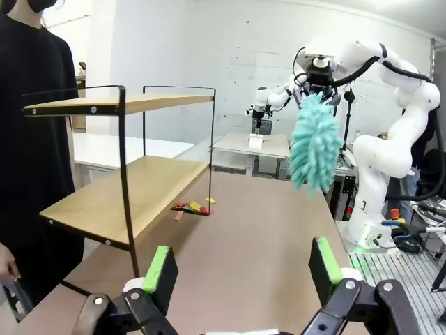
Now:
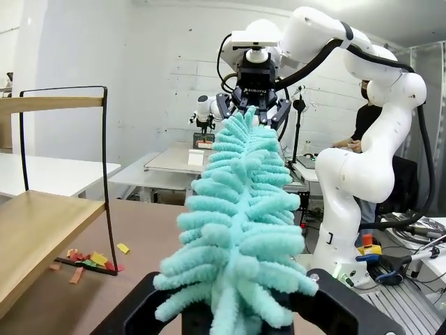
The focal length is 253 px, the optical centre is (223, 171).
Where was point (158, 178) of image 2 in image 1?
[221, 158]
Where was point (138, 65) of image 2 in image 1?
[199, 54]
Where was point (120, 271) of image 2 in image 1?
[211, 213]
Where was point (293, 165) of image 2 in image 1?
[343, 151]
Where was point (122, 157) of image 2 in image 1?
[183, 139]
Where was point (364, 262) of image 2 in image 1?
[389, 228]
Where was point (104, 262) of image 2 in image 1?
[199, 208]
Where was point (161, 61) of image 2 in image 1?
[220, 52]
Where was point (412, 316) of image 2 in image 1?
[424, 277]
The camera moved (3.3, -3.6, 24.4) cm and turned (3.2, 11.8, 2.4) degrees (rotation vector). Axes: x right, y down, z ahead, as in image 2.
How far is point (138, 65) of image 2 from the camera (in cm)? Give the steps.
Match in image 1: (199, 54)
Lens distortion: too large to triangulate
Depth: about 293.9 cm
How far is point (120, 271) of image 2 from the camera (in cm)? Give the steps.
Match in image 1: (211, 213)
Lens distortion: too large to triangulate
Depth: about 46.6 cm
